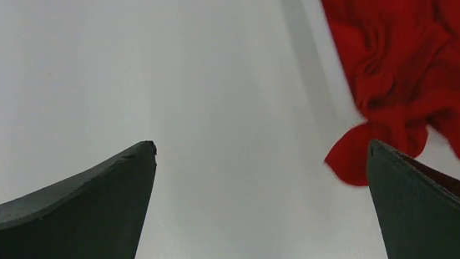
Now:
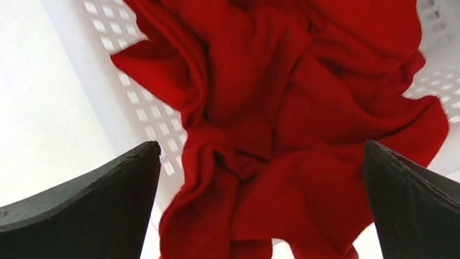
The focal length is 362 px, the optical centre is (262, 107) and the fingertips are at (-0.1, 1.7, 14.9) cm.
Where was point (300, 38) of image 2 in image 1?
[442, 37]
